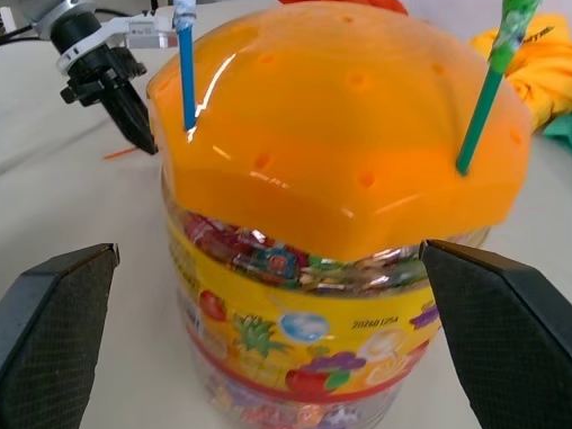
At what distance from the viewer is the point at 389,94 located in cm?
13.2

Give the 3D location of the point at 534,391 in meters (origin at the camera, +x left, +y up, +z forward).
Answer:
(-0.037, -0.026, 0.067)

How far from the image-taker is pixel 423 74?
0.139m

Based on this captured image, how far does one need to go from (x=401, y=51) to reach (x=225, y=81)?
5.8cm

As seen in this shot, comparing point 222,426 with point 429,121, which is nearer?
point 429,121

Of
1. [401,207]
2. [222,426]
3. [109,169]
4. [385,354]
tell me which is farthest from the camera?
[109,169]

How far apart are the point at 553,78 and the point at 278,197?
555 millimetres

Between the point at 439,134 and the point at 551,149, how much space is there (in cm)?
48.3

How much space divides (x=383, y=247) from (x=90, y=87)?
1.152 feet

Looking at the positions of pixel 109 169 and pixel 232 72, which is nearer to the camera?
pixel 232 72

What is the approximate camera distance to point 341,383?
193mm

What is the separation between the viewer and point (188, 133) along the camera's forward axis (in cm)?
14.1

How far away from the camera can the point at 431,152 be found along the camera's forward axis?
0.127 metres

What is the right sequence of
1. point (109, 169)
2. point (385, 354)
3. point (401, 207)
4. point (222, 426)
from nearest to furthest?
point (401, 207) < point (385, 354) < point (222, 426) < point (109, 169)

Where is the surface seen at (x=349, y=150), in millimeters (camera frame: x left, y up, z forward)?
(-17, 18, 125)

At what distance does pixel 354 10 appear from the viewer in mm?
175

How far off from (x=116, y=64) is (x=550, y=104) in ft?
1.631

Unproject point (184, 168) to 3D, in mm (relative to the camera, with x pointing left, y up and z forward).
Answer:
(32, 15, 139)

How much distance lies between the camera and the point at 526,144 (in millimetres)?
146

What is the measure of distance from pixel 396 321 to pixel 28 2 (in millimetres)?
387

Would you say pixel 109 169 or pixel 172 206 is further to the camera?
pixel 109 169

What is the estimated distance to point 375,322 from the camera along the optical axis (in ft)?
0.532

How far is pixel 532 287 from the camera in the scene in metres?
0.075
